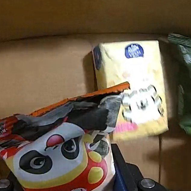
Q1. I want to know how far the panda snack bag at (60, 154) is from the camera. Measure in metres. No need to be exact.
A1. 0.08 metres.

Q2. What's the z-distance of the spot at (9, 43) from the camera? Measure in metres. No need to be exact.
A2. 0.19 metres.

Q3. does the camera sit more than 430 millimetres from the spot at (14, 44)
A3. Nope.

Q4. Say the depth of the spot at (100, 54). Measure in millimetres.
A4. 178 millimetres.

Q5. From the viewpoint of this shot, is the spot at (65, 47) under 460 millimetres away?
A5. Yep.

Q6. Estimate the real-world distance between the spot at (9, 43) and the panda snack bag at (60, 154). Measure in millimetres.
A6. 169 millimetres.

